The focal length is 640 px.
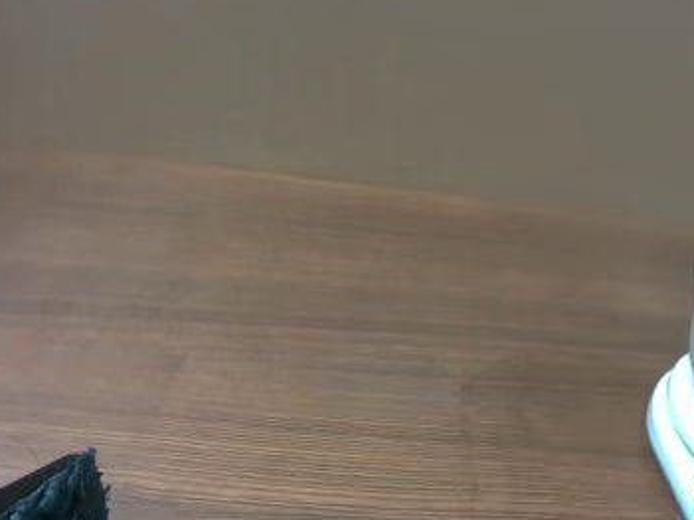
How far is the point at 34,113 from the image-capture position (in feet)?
1.961

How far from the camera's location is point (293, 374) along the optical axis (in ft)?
1.215

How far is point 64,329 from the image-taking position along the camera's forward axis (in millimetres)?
387

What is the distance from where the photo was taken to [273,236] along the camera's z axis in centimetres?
50.7

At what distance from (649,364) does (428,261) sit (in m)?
0.178

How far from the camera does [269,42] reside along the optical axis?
21.93 inches

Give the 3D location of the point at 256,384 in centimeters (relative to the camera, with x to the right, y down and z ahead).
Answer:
(-4.9, 6.9, 36.1)

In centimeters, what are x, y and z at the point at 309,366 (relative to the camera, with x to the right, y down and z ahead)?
(-2.1, 6.2, 37.8)

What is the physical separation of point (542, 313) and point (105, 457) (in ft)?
0.966

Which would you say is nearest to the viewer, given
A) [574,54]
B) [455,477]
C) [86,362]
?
[455,477]

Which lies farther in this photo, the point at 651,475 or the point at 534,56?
the point at 534,56

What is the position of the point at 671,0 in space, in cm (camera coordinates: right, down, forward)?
(27.6, -22.1, 51.9)

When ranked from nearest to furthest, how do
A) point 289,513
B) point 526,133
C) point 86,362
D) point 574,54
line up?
point 289,513
point 86,362
point 574,54
point 526,133

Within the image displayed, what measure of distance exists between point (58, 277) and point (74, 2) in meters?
0.254

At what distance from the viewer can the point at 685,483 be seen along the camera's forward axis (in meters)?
0.300

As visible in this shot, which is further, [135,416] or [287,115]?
[287,115]

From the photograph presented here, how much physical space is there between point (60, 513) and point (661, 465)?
323 millimetres

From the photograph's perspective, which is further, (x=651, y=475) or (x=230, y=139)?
(x=230, y=139)

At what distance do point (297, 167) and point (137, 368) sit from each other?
0.976ft

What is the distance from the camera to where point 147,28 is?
556 millimetres

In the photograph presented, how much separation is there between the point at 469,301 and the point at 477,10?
25.4cm

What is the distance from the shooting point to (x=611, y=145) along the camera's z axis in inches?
23.16

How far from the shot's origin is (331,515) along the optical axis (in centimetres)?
29.1
